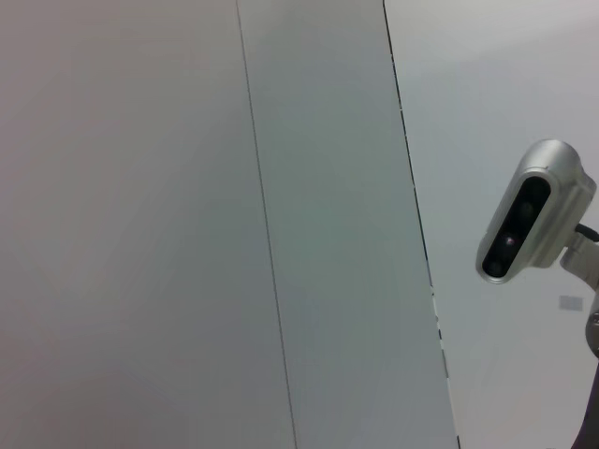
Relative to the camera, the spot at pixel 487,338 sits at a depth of 83.2 centimetres.
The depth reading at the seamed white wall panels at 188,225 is 50.2 centimetres.
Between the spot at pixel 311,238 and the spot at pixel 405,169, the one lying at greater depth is the spot at pixel 405,169.
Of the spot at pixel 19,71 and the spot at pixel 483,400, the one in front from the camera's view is the spot at pixel 19,71.
